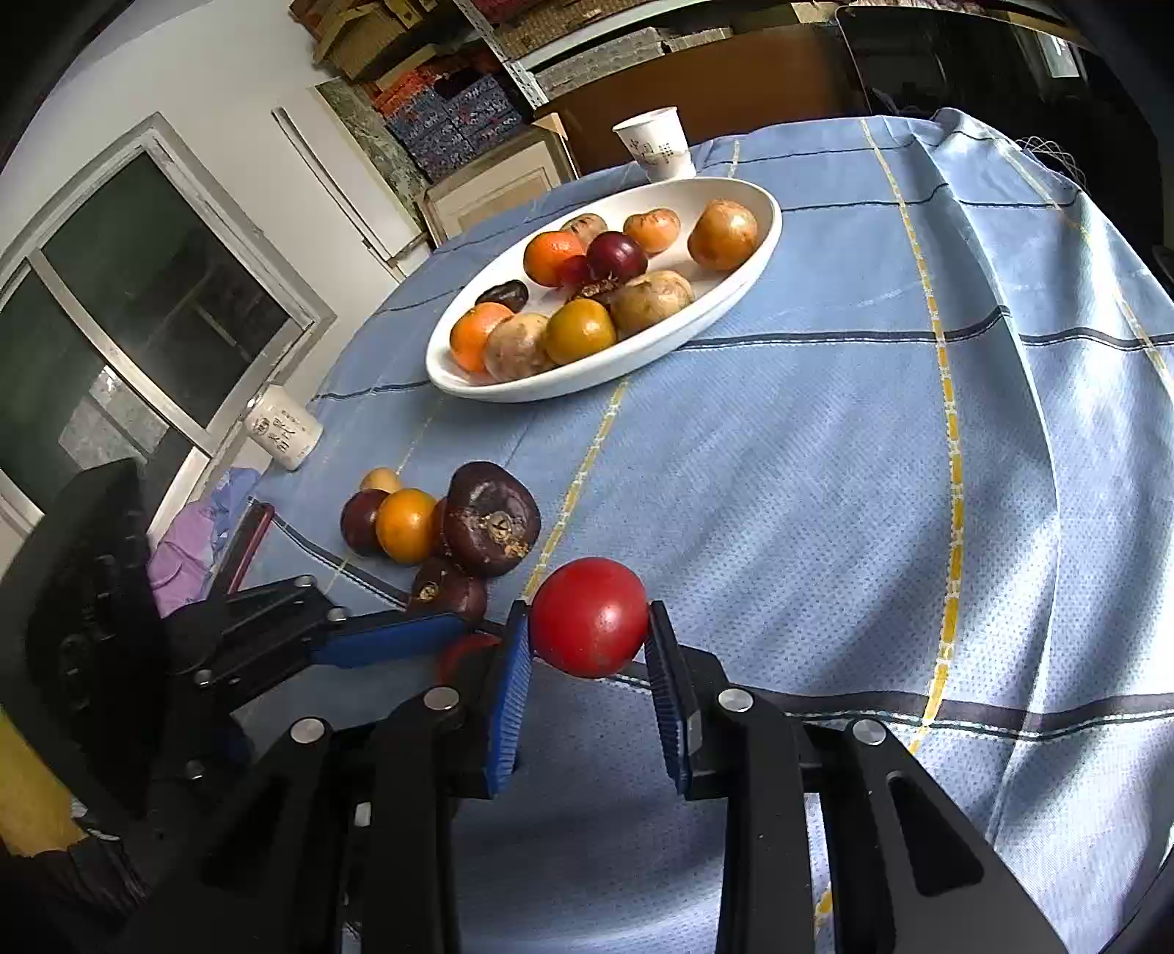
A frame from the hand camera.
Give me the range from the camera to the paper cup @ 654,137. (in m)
0.349
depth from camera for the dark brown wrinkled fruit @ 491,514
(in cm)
17.8
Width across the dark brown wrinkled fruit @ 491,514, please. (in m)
0.042
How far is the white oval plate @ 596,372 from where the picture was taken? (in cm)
20.0
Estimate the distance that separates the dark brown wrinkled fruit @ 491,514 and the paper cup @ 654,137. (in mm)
427
